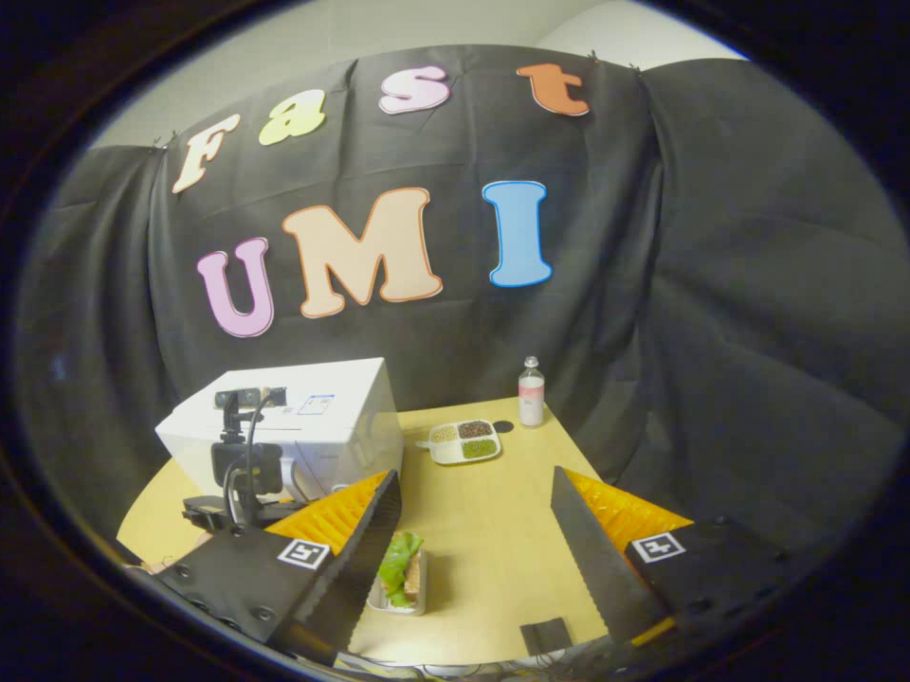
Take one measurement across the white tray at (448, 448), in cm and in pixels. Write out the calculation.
True span ≈ 16.6 cm
Edge pixels: (425, 448), (498, 436)
Apparent span = sqrt((498 - 425)^2 + (448 - 436)^2) = 74 px
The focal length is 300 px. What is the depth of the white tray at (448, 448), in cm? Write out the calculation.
Distance from the camera = focal length * true span / apparent span = 300 * 16.6 / 74 = 67.3 cm
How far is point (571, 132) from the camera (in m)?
0.59
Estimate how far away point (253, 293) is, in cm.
64.4
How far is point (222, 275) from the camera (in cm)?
60.8
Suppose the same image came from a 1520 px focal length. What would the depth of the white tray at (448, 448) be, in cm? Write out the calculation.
Distance from the camera = focal length * true span / apparent span = 1520 * 16.6 / 74 = 341.0 cm
